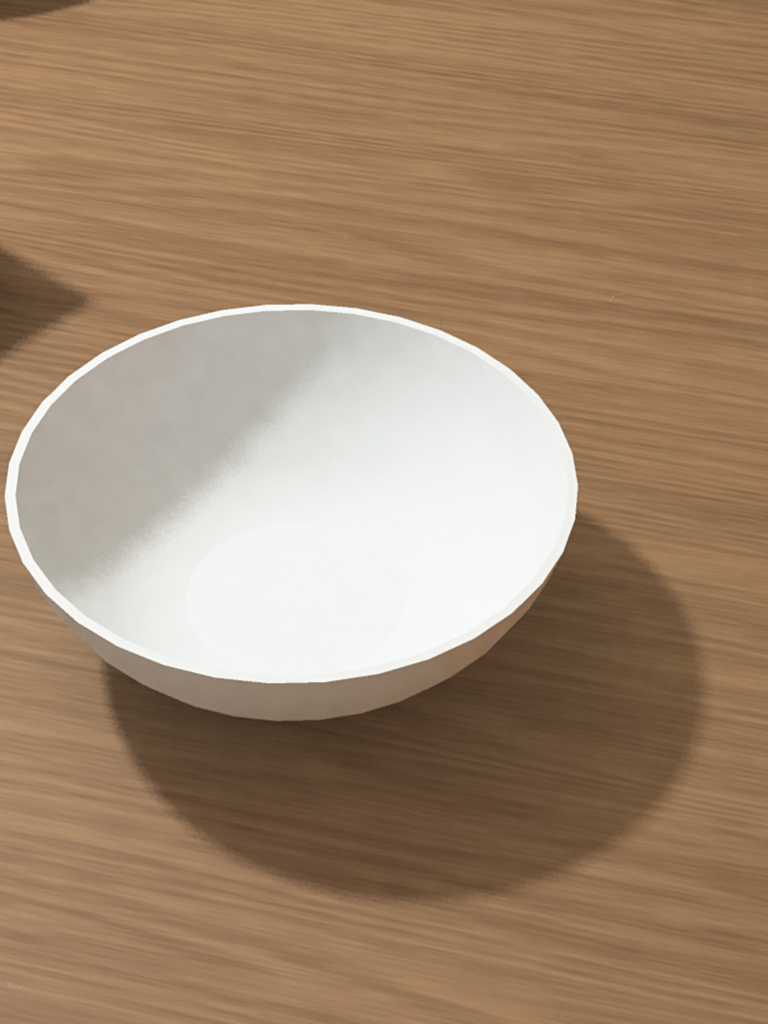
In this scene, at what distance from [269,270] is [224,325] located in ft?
0.389

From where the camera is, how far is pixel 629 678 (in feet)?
2.116

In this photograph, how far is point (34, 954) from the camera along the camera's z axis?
56.5 cm

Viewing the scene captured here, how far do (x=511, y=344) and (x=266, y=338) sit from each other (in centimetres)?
11.6

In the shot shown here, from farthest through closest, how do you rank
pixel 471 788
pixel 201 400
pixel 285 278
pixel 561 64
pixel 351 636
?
1. pixel 561 64
2. pixel 285 278
3. pixel 201 400
4. pixel 351 636
5. pixel 471 788

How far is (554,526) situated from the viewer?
2.061 ft

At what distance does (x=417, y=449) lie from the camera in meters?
0.691

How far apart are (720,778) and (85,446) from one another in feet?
0.744

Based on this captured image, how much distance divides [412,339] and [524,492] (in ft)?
0.224

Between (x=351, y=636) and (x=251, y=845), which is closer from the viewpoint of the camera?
(x=251, y=845)

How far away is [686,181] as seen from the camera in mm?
854

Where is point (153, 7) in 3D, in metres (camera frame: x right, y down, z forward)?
(-0.107, -0.234, 0.955)

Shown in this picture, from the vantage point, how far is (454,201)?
0.840 meters

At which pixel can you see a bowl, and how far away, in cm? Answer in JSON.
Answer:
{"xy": [291, 507], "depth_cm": 69.4}

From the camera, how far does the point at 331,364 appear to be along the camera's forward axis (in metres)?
0.697

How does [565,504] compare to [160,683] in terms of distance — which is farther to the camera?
[565,504]

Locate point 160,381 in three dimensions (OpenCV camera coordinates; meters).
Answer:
(-0.074, -0.043, 0.685)

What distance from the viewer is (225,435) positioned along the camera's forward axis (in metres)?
0.696
